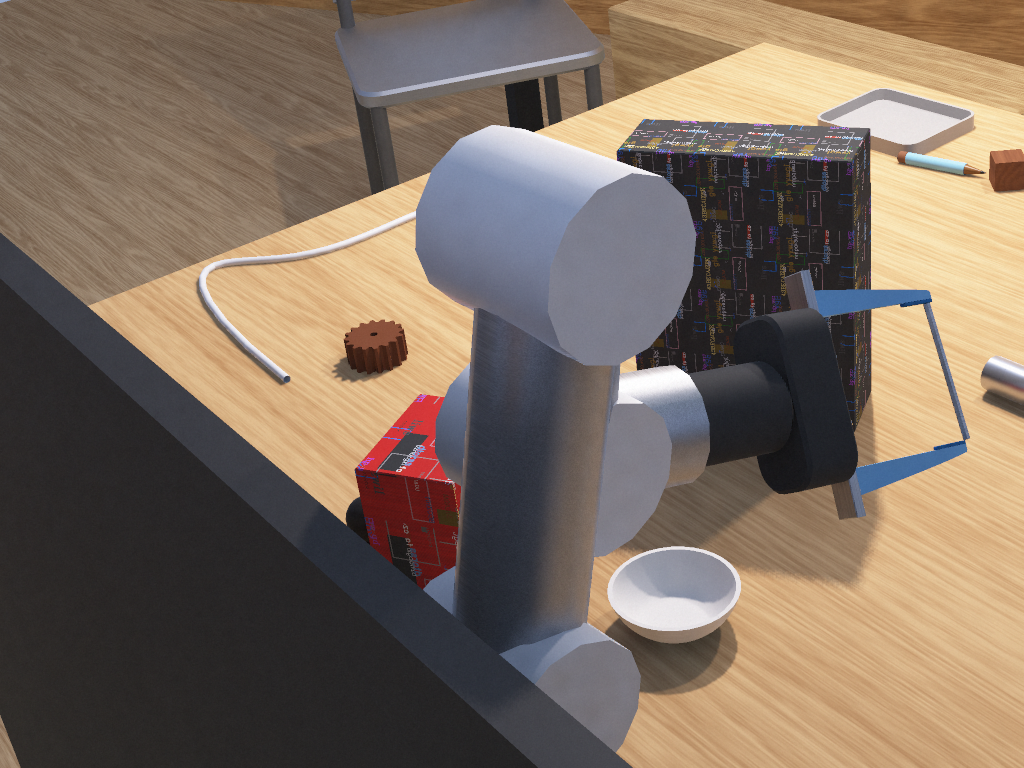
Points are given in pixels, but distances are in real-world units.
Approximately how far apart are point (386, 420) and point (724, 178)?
33.8cm

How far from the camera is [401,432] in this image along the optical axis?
1035 millimetres

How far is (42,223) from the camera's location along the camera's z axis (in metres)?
3.52

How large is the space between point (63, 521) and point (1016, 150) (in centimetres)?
96.1

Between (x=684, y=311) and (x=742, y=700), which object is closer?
(x=742, y=700)

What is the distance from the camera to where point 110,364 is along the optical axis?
686 mm

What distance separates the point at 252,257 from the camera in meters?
1.50

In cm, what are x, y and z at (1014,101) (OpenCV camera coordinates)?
(71.3, -40.1, 221.2)

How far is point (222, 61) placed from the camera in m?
4.37

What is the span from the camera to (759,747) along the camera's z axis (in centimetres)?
87.9

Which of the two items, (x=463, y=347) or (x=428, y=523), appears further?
(x=463, y=347)

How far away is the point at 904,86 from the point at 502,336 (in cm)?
119.9

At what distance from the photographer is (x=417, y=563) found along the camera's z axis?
1.03 m

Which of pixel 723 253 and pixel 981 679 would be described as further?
pixel 723 253

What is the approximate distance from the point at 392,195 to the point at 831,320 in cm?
63.7

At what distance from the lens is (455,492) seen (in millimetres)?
981

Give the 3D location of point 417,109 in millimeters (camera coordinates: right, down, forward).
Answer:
(-234, -679, 3854)
